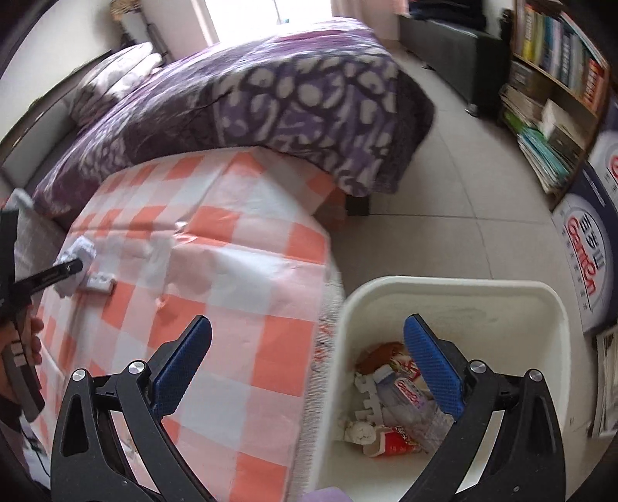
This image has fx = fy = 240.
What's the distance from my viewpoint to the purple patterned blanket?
27.3 cm
